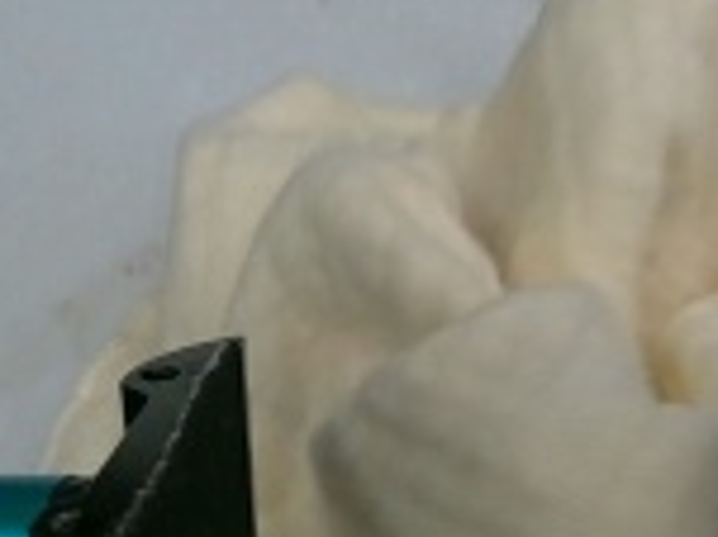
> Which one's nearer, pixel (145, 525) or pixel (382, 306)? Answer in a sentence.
It looks like pixel (145, 525) is nearer.
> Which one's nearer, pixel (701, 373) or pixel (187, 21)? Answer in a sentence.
It looks like pixel (701, 373) is nearer.
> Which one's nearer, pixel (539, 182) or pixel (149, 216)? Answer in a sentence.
It looks like pixel (539, 182) is nearer.
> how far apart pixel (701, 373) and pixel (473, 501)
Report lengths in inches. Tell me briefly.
Best guess: 1.4 inches.
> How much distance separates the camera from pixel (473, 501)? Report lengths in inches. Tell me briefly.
Looks like 3.9 inches.
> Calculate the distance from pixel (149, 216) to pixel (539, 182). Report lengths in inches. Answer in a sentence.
That's roughly 4.0 inches.
